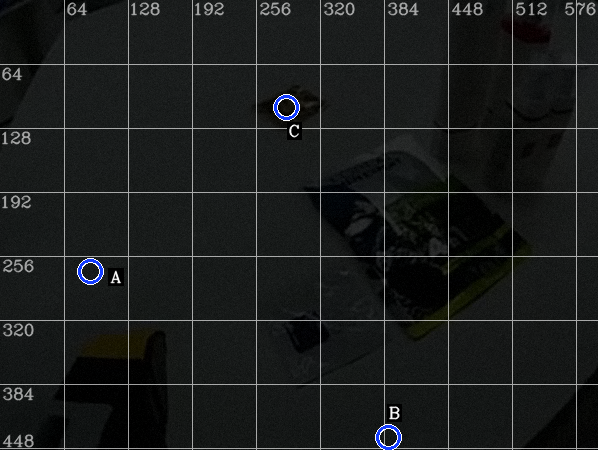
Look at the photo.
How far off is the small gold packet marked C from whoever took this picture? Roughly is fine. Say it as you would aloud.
Thirty-eight centimetres.
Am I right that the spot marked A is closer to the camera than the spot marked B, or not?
Nope.
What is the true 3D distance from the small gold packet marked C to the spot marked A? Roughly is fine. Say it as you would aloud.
Twenty-six centimetres.
